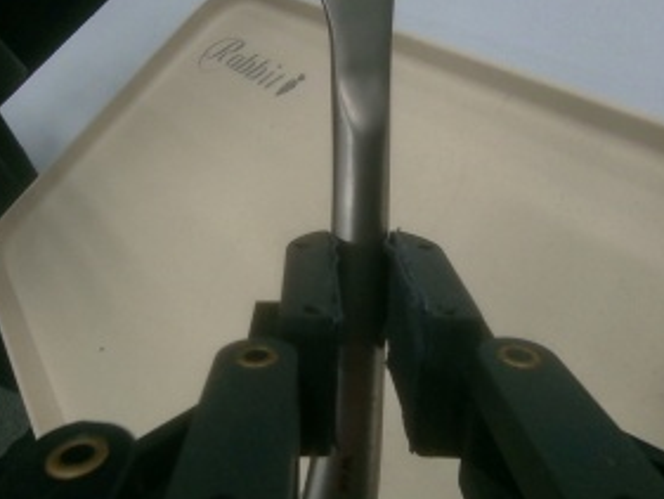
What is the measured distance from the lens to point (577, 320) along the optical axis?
0.173 metres

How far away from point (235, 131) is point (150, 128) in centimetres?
7.5

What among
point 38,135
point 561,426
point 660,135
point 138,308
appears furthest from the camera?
point 38,135

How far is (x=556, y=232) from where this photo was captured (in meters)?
0.189

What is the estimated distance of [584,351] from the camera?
0.168m

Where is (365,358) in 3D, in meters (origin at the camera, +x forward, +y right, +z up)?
(0.093, 0.006, -0.019)

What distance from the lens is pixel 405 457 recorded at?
0.580 ft

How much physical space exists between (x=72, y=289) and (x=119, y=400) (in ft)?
0.287

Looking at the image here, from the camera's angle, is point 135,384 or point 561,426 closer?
point 561,426

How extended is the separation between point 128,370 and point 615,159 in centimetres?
23.0

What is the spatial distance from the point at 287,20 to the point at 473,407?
11.95 inches

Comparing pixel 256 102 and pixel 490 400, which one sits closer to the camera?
pixel 490 400

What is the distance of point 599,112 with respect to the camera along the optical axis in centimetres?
19.5

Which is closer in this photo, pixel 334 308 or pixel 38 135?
pixel 334 308

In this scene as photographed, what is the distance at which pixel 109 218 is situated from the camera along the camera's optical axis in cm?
30.8

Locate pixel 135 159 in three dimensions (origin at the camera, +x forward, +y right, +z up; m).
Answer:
(0.322, -0.125, 0.057)

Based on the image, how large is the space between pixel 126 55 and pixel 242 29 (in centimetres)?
11.7

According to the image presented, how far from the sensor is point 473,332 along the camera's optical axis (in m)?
0.073

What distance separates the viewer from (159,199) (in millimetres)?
295

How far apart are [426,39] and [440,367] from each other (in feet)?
0.766

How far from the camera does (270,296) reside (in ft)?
0.751

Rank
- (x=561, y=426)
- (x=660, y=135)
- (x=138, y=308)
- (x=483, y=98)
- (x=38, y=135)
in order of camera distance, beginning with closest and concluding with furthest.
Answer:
1. (x=561, y=426)
2. (x=660, y=135)
3. (x=483, y=98)
4. (x=138, y=308)
5. (x=38, y=135)

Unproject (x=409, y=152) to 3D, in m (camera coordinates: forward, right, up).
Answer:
(0.233, 0.035, 0.044)
